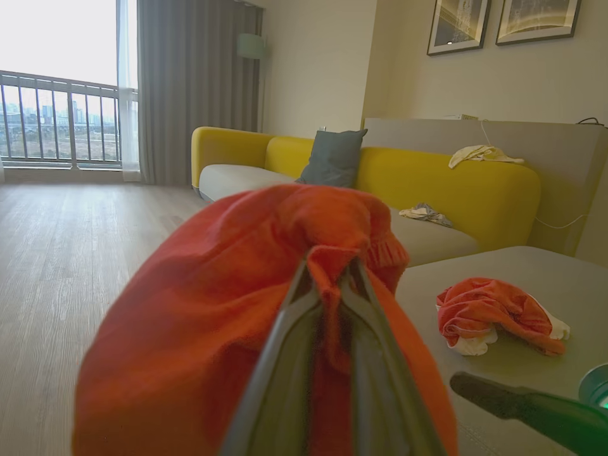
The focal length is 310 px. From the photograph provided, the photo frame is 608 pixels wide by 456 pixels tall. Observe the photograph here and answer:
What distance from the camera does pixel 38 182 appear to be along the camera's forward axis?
9.533 ft

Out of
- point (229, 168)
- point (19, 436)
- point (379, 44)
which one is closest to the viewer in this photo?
point (19, 436)

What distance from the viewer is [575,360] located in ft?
1.49

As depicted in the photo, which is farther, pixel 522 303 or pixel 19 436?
pixel 19 436

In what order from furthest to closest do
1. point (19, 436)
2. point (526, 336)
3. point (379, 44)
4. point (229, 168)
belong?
point (229, 168), point (379, 44), point (19, 436), point (526, 336)

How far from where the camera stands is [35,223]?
194.1 centimetres

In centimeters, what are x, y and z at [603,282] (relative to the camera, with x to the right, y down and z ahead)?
(85.0, 15.7, 77.5)

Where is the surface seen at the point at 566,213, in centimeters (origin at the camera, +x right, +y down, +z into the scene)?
(116.1, -6.4, 123.2)

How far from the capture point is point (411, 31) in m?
2.10

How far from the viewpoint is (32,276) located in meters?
1.35

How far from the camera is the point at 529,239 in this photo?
1368 millimetres

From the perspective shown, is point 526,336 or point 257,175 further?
point 257,175

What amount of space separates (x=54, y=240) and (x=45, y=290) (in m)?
0.58

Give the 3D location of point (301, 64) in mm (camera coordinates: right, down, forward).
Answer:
(-28, -1478, 2757)

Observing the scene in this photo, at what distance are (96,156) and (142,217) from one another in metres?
1.56

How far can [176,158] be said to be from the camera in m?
3.38

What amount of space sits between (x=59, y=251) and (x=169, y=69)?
2251 mm

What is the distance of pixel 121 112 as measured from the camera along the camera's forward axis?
10.678ft

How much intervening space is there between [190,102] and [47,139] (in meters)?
1.30

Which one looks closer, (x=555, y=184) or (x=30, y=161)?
(x=555, y=184)

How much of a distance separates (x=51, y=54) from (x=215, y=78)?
4.531 feet

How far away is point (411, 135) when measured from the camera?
5.814ft

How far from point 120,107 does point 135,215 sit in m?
1.64
